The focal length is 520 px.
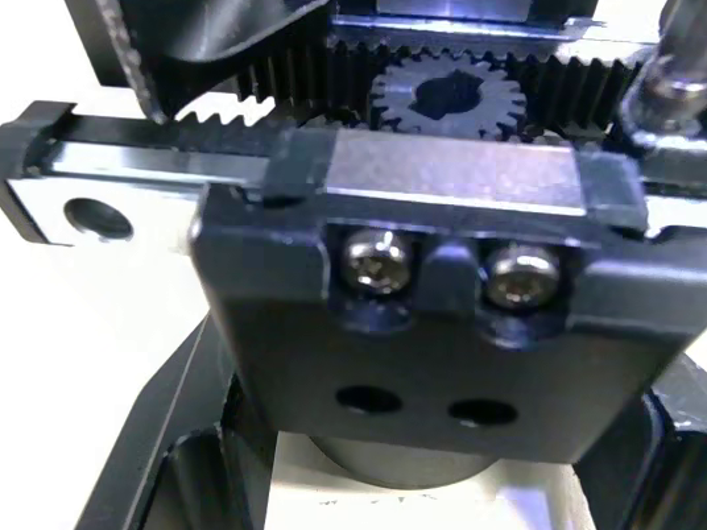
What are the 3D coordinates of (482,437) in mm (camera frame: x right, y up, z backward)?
(13, -17, -51)

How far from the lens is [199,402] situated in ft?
0.201

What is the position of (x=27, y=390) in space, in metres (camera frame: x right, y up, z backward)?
(-0.061, -0.024, -0.099)

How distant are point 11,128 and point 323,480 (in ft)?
0.222

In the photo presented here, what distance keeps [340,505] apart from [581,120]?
0.223 feet

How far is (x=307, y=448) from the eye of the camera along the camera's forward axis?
9.0 centimetres

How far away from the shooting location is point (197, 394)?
62 mm

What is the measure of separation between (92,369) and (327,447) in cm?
5.0

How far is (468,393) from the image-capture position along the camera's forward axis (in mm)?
46

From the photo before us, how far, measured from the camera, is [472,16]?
0.198 feet

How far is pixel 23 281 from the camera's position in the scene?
11.4 cm

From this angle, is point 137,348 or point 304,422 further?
point 137,348

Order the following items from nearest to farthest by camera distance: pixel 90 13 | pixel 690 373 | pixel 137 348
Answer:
pixel 90 13 → pixel 690 373 → pixel 137 348

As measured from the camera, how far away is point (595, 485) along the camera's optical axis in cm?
7.0

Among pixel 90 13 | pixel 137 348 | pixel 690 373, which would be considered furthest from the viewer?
pixel 137 348

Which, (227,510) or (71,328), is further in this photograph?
(71,328)

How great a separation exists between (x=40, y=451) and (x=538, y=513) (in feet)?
0.280

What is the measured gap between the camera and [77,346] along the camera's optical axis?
0.104 metres

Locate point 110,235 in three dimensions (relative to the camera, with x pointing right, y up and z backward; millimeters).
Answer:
(-25, 3, -53)

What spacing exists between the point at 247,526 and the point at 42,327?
6.8 centimetres

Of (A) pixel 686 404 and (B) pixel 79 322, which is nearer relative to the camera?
(A) pixel 686 404

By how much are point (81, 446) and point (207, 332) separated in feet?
0.135

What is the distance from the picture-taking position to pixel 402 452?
7.0cm
